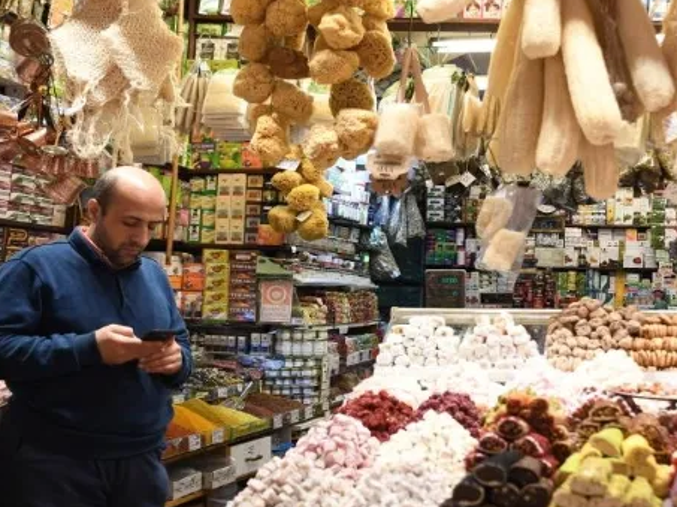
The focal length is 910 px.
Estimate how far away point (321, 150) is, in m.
2.945
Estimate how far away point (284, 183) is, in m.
4.812
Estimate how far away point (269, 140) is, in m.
3.066
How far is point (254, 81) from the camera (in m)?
2.982
